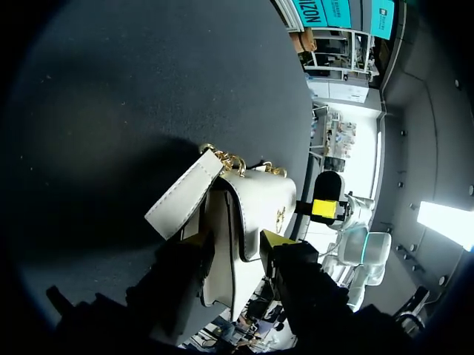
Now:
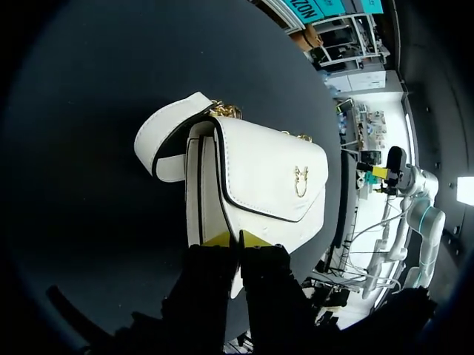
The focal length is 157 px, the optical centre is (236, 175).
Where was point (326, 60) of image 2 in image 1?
[312, 64]
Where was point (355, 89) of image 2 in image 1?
[333, 98]
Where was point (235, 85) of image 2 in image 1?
[230, 72]
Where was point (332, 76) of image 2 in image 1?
[313, 80]
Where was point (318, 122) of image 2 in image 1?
[295, 124]
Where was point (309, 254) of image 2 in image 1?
hidden
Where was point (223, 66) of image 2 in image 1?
[223, 50]
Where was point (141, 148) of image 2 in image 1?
moved
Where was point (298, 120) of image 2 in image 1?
[279, 120]
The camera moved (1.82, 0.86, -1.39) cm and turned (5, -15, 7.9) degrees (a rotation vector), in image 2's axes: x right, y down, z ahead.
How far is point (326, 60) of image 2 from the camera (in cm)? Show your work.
In image 1: (312, 64)
Lens distortion: too large to triangulate
Depth by eye ≈ 234.3 cm
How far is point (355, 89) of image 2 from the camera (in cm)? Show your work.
In image 1: (333, 98)
Lens distortion: too large to triangulate
Depth by eye ≈ 297.4 cm
